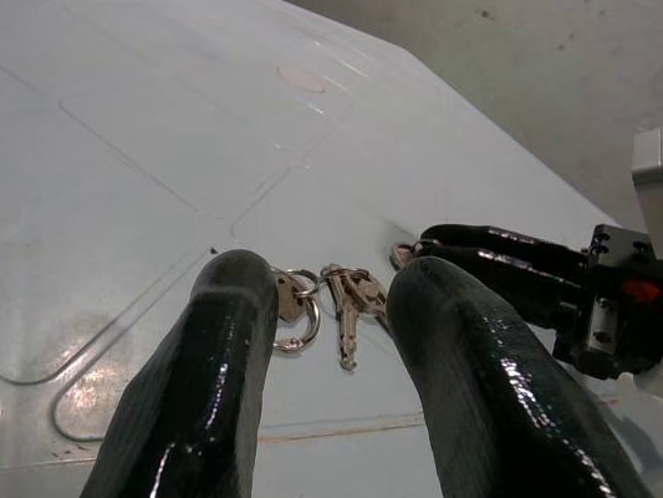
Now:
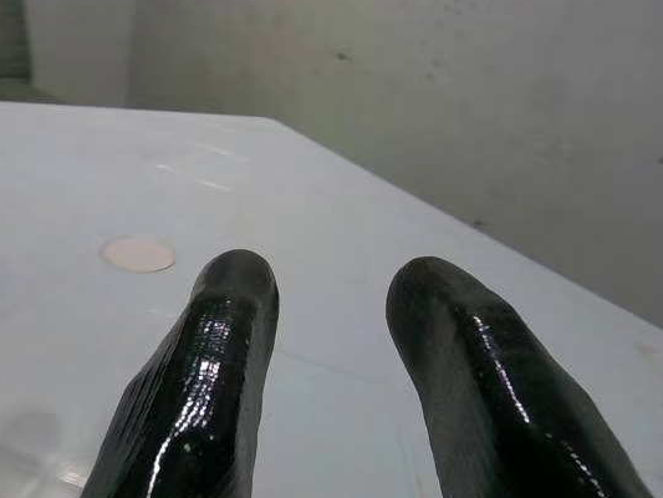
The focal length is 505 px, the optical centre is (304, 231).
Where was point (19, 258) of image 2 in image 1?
[228, 53]
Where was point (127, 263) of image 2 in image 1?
[294, 81]
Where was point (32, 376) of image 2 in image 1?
[243, 102]
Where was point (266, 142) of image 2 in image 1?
[398, 62]
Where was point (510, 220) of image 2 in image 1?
[594, 197]
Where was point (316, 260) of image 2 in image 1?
[422, 132]
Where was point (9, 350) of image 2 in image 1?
[229, 88]
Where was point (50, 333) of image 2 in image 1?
[250, 91]
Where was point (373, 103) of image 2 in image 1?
[500, 63]
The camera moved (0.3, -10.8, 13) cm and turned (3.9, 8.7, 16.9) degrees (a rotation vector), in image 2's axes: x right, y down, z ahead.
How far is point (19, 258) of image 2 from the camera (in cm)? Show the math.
In image 1: (228, 53)
Lens distortion: small
Corrected for the turn = (228, 53) rotated by (-3.9, -8.7, -16.9) degrees = (105, 125)
Parallax in y = 125 - 258 = -133 px
Pixels from centre = 125 - 231 = -106 px
Depth = (focal length · move down - pixels from centre · move ahead) / parallax = (505 · (-10.8) - (-106) · 13) / (-133) = (-5454 - (-1378)) / (-133) = -4076 / (-133) = 30.6 cm
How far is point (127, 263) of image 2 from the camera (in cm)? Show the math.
In image 1: (294, 81)
Lens distortion: small
Corrected for the turn = (294, 81) rotated by (-3.9, -8.7, -16.9) degrees = (180, 135)
Parallax in y = 135 - 263 = -128 px
Pixels from centre = 135 - 231 = -96 px
Depth = (focal length · move down - pixels from centre · move ahead) / parallax = (505 · (-10.8) - (-96) · 13) / (-128) = (-5454 - (-1248)) / (-128) = -4206 / (-128) = 32.9 cm
